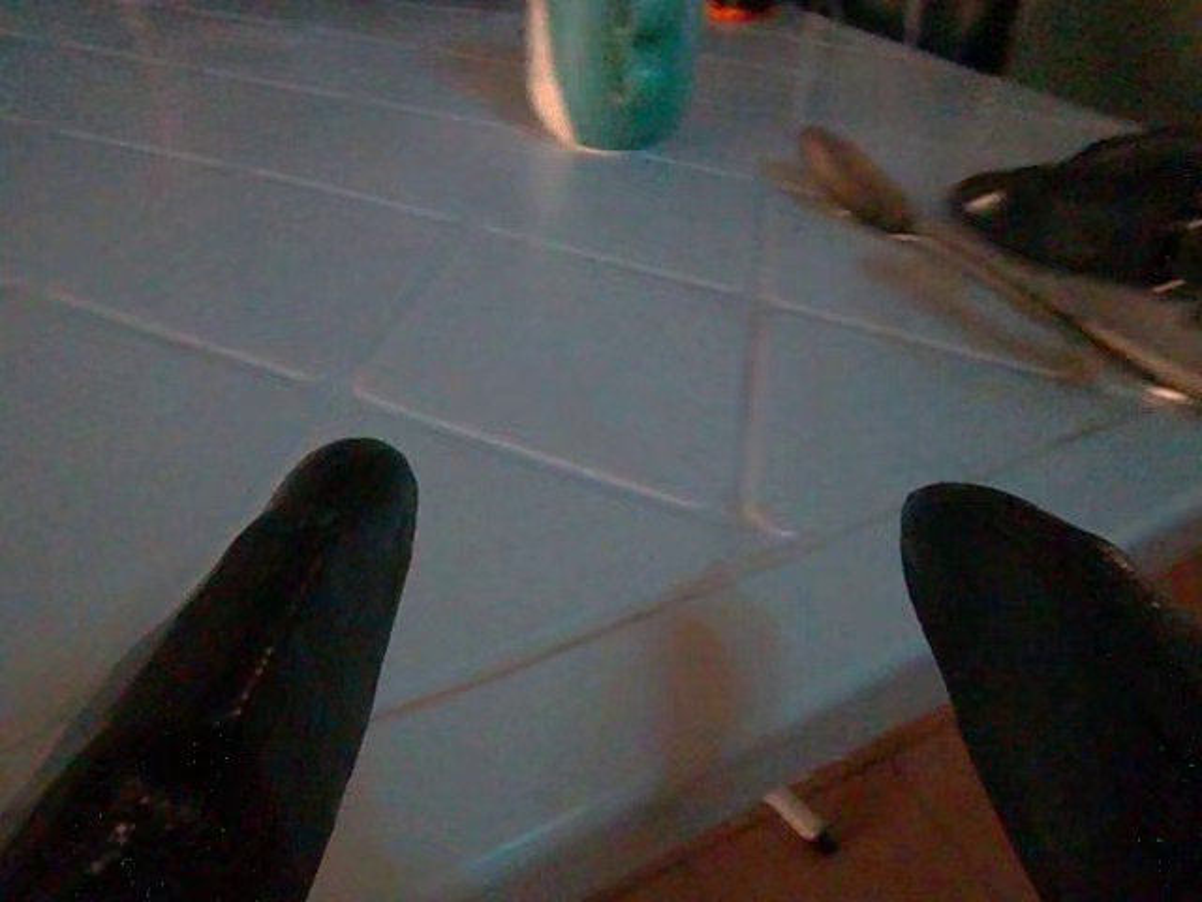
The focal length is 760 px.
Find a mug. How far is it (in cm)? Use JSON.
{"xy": [613, 68], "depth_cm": 30.6}
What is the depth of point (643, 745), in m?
0.128
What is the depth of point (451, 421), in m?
0.188
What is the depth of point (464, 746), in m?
0.124
